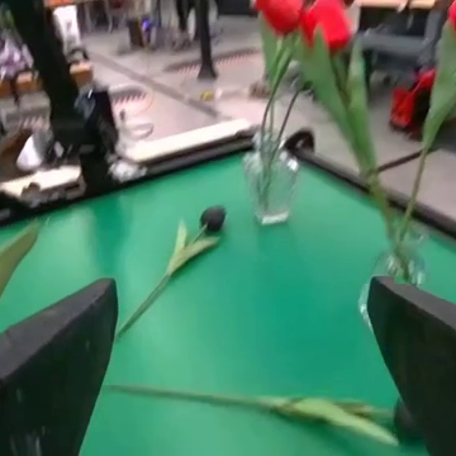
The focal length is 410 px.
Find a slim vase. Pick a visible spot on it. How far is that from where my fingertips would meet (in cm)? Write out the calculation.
Where the fingertips would meet: pixel (250, 298), depth ≈ 10.9 cm
Slim vase: pixel (269, 164), depth ≈ 60.2 cm
Forward = object depth − fingertip depth = 60.2 − 10.9 = 49.3 cm
Right of the fingertips ≈ 7.5 cm
Down from the fingertips ≈ -11.1 cm
Total distance = √(forward² + right² + down²) = √(49.3² + 7.5² + (-11.1)²) = 51.1 cm
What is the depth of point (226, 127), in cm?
97.0
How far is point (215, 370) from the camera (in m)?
0.426
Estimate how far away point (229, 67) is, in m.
4.900
